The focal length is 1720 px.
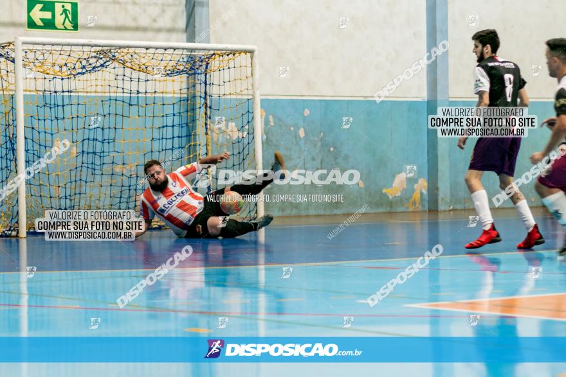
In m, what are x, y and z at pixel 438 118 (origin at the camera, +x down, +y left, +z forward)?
(-1.43, -3.16, 35.03)

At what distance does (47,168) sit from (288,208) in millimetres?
5813

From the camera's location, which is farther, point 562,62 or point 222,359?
point 562,62

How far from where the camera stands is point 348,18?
110 ft

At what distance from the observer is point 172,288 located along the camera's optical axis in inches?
478

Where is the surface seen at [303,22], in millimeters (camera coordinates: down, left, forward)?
(-3150, -397, 32656)

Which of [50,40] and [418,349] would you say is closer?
[418,349]

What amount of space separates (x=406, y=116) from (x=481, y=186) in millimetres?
16926

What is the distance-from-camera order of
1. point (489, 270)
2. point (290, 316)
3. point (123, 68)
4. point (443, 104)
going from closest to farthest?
point (290, 316)
point (489, 270)
point (123, 68)
point (443, 104)

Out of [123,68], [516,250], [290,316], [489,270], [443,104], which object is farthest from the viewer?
[443,104]

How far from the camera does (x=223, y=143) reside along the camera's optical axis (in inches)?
1207

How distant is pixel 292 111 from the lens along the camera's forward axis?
1277 inches

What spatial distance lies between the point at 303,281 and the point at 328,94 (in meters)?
20.7

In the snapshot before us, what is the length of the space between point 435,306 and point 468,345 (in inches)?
93.4

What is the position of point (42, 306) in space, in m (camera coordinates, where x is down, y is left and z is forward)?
(0.73, 1.48, 10.63)

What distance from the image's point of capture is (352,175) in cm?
3362

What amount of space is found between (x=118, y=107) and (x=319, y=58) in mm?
5311

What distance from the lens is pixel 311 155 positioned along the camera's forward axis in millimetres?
32781

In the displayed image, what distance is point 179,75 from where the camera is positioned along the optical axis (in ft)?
98.6

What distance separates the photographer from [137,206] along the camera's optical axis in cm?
2887

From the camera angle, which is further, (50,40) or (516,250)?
(50,40)

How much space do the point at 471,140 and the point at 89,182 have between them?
9730 mm

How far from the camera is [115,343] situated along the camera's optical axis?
26.5 ft
